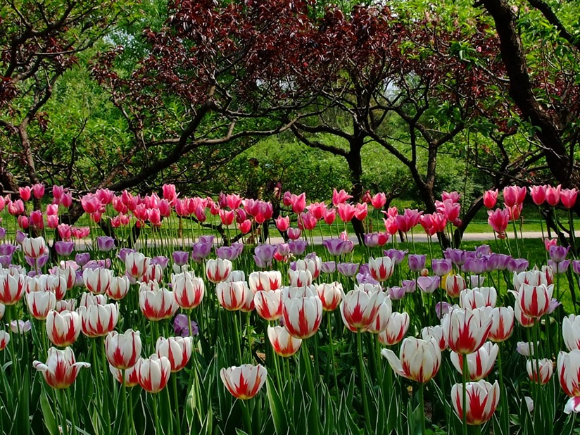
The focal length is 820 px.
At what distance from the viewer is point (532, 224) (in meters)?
16.2

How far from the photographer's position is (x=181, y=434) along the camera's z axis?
278 cm

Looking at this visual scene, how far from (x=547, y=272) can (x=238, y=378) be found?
150 centimetres

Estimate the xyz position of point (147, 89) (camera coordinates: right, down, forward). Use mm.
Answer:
(-1442, -1291, 8374)

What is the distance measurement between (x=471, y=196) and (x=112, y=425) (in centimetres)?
1196

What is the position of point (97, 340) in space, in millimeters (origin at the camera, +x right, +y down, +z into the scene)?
(-758, 484, 3241)

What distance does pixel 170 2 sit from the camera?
7665 mm

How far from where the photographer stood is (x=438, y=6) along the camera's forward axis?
7.78m

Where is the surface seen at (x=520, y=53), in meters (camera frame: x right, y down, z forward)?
(1.37, -0.97, 4.91)

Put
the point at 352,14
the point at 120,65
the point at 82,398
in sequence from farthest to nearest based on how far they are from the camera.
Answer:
the point at 120,65 → the point at 352,14 → the point at 82,398

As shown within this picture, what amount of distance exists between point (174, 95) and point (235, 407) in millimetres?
5901

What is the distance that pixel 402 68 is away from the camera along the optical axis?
760 cm

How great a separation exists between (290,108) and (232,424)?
5.25 m

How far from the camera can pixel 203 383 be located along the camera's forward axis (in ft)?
9.87

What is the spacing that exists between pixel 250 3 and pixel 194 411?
5.58m

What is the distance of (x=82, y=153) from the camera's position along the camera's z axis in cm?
903

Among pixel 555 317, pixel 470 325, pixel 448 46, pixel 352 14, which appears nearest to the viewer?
pixel 470 325

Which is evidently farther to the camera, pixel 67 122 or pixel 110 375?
pixel 67 122

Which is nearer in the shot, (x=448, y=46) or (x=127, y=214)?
(x=127, y=214)

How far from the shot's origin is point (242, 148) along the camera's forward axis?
29.5 ft

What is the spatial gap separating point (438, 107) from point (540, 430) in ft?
12.9

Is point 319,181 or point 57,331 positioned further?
point 319,181

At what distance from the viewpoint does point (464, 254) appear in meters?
3.71
